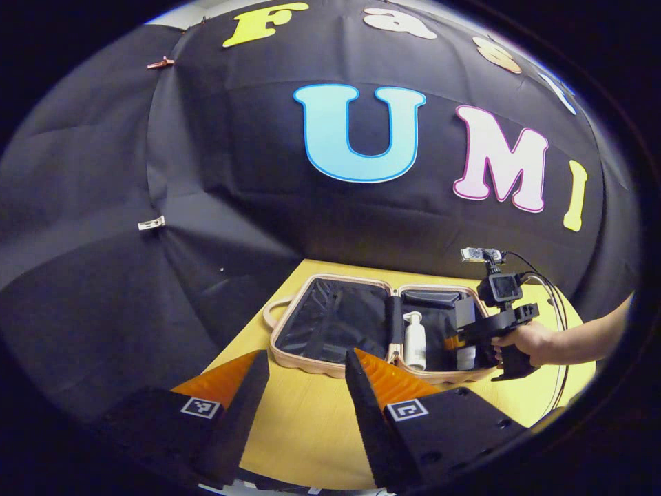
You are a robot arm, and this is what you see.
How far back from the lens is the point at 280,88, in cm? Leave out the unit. 43
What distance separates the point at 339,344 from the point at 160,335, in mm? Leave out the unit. 518
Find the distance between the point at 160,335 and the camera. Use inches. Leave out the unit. 18
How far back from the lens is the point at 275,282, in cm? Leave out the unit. 81
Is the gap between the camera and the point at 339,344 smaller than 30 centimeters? no
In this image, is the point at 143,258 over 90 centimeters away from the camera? no
